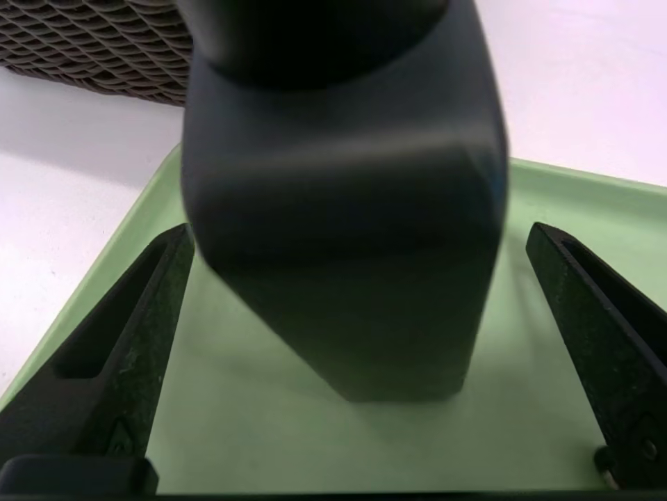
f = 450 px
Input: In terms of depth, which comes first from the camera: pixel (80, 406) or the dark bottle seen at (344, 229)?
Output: The dark bottle seen at (344, 229).
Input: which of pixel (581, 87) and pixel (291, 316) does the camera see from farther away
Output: Pixel (581, 87).
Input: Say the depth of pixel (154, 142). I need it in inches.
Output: 8.1 inches.
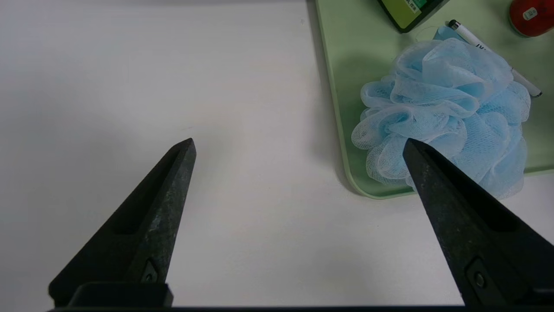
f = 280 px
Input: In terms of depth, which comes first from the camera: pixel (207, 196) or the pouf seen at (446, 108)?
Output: The pouf seen at (446, 108).
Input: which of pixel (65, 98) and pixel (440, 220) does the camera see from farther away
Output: Pixel (65, 98).
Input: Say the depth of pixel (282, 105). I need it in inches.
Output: 11.4 inches.
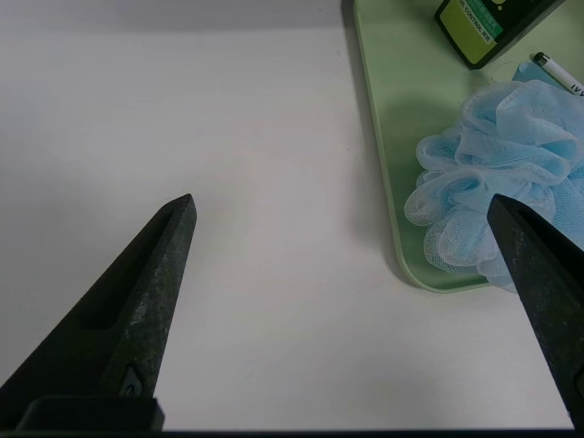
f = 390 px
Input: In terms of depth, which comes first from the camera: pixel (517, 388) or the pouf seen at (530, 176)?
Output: The pouf seen at (530, 176).
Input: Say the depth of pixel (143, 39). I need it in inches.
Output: 11.8 inches.
